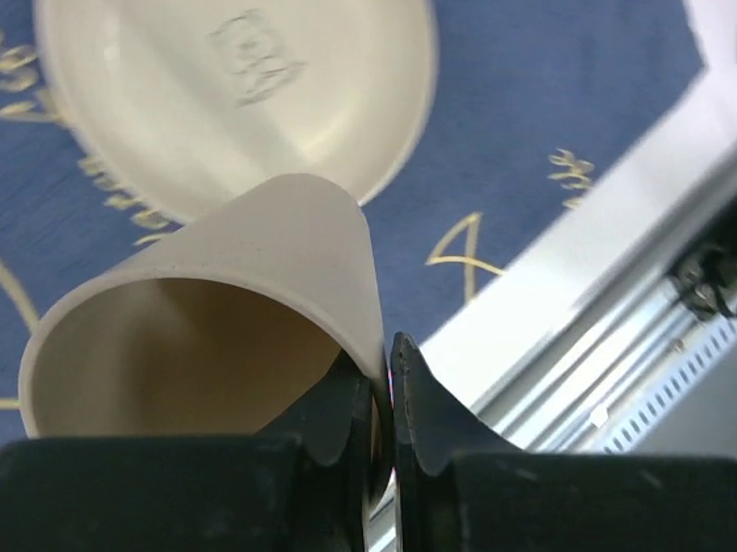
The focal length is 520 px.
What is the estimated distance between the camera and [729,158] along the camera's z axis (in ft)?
1.38

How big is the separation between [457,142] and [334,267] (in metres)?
0.24

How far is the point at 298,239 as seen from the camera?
13.0cm

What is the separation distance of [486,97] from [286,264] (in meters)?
0.27

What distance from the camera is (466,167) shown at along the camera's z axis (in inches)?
13.55

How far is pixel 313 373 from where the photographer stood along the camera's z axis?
0.17 m

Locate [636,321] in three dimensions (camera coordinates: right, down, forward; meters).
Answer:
(0.226, 0.038, 0.426)

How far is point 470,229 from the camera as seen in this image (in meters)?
0.35

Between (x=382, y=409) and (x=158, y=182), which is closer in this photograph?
(x=382, y=409)

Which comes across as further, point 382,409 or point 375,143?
point 375,143

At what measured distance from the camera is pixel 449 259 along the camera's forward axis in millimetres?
356

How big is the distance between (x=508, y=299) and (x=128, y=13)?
0.30 meters

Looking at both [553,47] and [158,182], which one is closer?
[158,182]

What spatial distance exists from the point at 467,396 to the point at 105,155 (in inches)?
11.40

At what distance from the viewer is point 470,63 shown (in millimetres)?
328

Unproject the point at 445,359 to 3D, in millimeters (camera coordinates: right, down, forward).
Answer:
(56, 61, 375)

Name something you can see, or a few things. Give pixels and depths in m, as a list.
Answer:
- plate (233, 82): 0.287 m
- cup (215, 318): 0.176 m

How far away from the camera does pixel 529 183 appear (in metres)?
0.36
